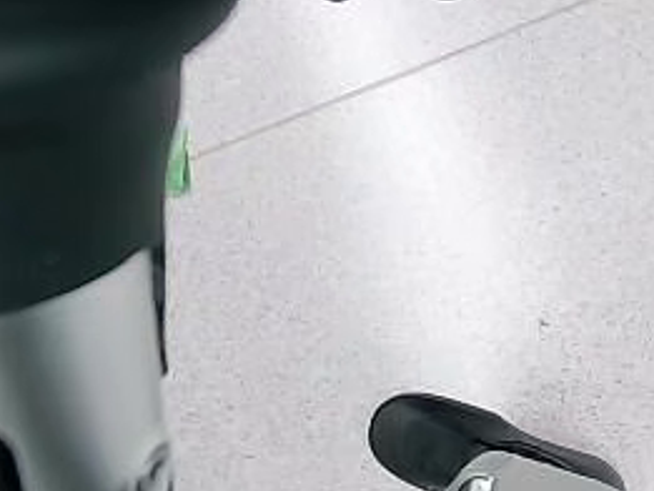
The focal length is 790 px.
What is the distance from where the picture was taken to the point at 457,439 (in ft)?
1.827

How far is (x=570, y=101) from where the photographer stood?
60.5 centimetres

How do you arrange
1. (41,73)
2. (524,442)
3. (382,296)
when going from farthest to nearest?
(382,296)
(524,442)
(41,73)

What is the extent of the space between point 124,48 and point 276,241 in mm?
592

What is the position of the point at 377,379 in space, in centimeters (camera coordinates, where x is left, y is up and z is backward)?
(-3.9, -10.1, -61.5)

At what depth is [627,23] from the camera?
1.976 ft

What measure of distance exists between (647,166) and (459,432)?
0.788ft

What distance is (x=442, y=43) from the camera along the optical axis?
0.636 m

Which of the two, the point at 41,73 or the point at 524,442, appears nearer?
the point at 41,73

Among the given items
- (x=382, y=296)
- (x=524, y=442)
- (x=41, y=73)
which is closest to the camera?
(x=41, y=73)

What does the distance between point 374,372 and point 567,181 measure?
20.7cm

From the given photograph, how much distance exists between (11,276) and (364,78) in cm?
60.5

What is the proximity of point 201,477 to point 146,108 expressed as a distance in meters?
0.616

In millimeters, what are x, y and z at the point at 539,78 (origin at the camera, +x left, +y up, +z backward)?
(-168, 132, -612)

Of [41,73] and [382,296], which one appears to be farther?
[382,296]

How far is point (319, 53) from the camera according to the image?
66.1 centimetres

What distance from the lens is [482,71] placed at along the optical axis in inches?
24.56

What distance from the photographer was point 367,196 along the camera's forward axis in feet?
2.074

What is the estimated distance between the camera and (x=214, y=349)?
25.56 inches

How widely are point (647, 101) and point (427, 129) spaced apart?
16.8cm

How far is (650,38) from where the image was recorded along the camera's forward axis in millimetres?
596

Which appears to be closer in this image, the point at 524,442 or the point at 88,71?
the point at 88,71

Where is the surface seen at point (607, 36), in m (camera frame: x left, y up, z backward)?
(-0.220, 0.164, -0.604)
